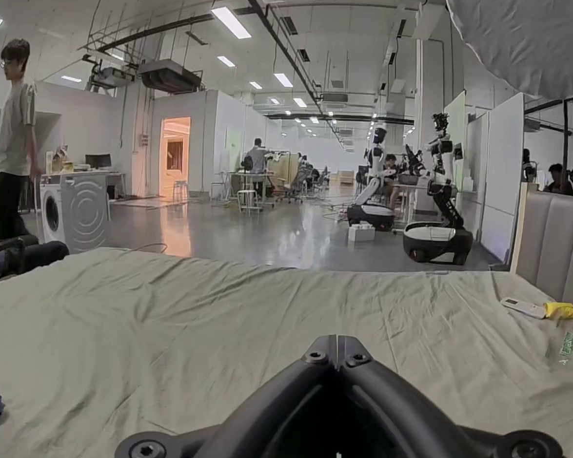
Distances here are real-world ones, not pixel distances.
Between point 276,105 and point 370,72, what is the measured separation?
2871 millimetres

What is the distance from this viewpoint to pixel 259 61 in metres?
6.844

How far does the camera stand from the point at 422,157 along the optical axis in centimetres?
241.5

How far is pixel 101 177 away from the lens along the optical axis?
2.410 metres

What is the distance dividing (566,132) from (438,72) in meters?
5.217

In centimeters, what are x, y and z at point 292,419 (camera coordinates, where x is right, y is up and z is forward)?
(-0.1, -5.2, 6.4)

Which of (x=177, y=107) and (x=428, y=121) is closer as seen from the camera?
(x=428, y=121)

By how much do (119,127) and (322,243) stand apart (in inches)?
257.57

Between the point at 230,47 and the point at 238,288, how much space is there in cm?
765.6

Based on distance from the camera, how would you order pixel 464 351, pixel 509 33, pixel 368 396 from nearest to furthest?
pixel 368 396 → pixel 464 351 → pixel 509 33

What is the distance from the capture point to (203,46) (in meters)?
6.371

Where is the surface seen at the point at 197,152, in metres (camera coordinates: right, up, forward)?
(-2.405, 1.976, 7.010)

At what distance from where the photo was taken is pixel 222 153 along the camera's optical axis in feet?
23.408

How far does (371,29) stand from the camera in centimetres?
542.3

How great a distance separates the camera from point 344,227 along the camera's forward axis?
426.4 cm

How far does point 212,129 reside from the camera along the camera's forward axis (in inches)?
269.22

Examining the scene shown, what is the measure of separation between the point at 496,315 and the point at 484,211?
2.923 meters

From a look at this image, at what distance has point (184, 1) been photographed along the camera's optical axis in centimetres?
427.0

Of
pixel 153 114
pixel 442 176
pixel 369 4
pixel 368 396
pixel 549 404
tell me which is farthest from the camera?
pixel 153 114

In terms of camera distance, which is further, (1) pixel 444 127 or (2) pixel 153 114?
(2) pixel 153 114

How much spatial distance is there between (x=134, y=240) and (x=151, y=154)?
15.052 feet

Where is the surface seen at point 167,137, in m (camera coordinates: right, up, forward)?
(-3.479, 2.532, 7.237)

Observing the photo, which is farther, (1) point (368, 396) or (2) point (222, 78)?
(2) point (222, 78)
